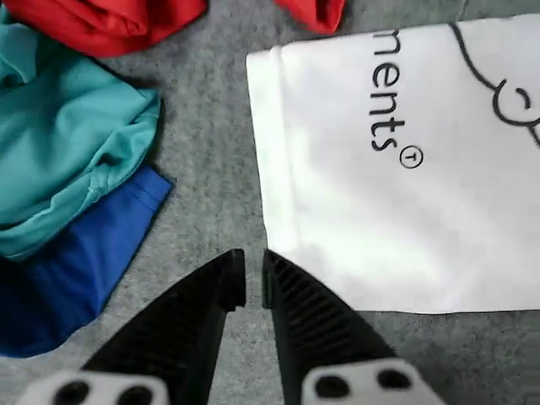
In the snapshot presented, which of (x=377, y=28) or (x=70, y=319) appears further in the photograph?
(x=70, y=319)

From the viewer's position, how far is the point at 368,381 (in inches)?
2.87

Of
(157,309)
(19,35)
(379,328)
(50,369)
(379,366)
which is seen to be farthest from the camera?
(50,369)

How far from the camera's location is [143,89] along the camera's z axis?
0.669ft

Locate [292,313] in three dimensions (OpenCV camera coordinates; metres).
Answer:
(0.008, 0.029, 0.098)

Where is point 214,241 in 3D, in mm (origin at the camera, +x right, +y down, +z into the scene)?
(-26, 25, 221)

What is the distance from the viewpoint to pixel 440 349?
0.212 metres

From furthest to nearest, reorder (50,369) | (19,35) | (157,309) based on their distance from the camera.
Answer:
(50,369) > (19,35) > (157,309)

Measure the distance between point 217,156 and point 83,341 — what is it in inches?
5.81

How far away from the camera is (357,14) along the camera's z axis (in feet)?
0.634

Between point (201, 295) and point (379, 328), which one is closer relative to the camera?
point (201, 295)

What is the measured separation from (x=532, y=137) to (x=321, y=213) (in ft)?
0.367

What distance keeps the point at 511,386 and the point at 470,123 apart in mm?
146

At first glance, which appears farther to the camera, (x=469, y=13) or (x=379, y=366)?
(x=469, y=13)

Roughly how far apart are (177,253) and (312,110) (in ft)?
0.368

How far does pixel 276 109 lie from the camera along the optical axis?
0.673ft

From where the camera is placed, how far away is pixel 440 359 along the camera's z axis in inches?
8.39

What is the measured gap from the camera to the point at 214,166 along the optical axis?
21.5cm

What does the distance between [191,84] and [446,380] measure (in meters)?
0.216

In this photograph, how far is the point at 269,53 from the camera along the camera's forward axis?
201 mm

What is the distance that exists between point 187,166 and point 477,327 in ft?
0.598

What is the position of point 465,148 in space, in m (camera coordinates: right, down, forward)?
(0.105, -0.026, 0.197)

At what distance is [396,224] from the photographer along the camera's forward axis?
0.207 meters
